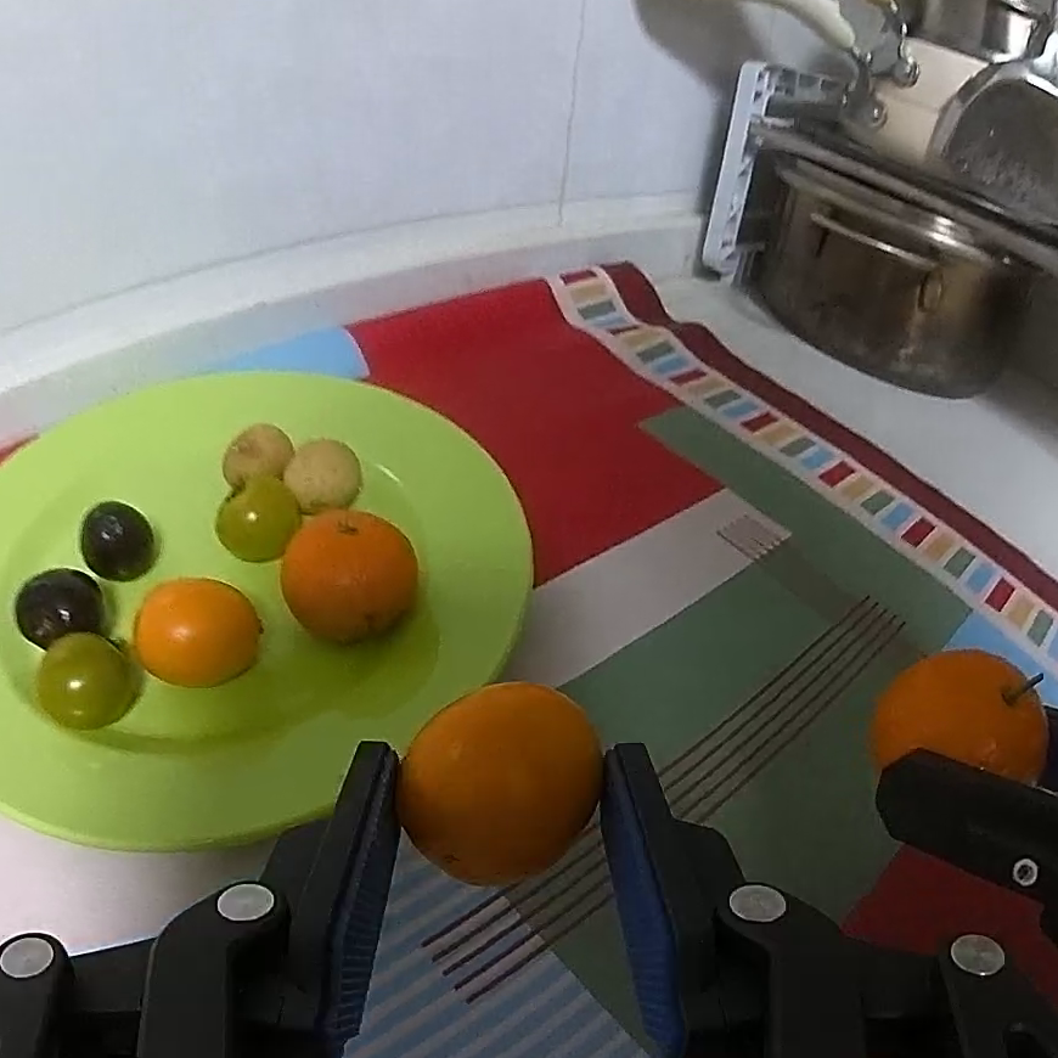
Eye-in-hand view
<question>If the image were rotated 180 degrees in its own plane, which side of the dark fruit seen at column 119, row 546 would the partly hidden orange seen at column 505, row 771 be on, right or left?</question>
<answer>left</answer>
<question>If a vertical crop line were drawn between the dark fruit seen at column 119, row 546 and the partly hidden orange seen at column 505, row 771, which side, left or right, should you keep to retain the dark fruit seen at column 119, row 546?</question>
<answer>left</answer>
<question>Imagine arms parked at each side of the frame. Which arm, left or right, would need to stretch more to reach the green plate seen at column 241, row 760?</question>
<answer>right</answer>
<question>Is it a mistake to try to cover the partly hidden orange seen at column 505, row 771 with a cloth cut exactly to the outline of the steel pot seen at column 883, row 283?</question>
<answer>no</answer>
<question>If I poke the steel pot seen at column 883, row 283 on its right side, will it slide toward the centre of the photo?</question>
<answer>yes</answer>
